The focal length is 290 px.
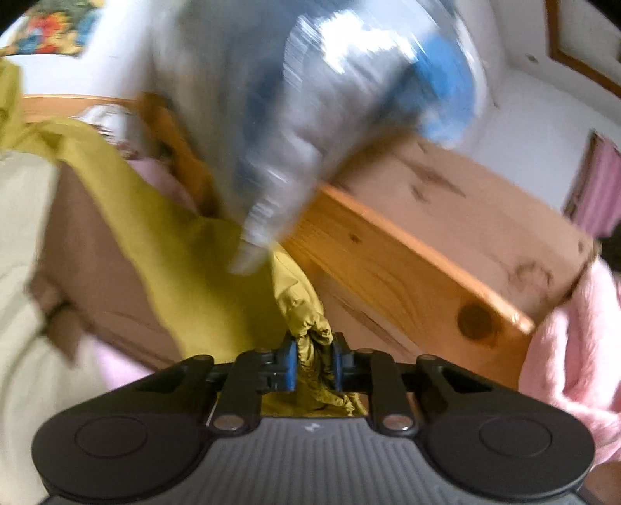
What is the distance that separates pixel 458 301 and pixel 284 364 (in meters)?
0.124

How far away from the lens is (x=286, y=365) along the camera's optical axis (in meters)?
0.097

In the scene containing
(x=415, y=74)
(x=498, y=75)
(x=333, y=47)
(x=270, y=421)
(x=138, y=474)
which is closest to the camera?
(x=138, y=474)

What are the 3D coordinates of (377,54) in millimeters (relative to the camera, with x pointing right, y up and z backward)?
(30, 104, -108)

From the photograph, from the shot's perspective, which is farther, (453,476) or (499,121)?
(499,121)

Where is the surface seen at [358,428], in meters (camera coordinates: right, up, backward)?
(0.009, -0.033, -0.055)

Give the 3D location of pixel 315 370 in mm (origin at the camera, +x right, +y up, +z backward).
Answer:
(0, -43, -122)

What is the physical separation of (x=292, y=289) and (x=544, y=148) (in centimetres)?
125.7

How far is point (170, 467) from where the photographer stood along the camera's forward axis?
0.038m

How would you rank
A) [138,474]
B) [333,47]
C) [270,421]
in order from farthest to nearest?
[333,47], [270,421], [138,474]

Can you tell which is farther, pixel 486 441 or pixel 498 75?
pixel 498 75

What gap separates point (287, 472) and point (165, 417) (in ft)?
0.100

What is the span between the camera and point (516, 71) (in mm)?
828

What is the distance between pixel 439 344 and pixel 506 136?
3.930 feet

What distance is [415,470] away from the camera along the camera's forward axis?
41mm

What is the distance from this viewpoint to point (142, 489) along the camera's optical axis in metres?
0.031

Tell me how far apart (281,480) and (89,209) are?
226mm

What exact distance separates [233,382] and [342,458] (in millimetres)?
40

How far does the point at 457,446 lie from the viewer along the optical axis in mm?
44

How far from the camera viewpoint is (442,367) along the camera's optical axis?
8.2 centimetres

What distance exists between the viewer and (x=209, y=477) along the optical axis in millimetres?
38

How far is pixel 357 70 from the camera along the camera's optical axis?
0.110 m
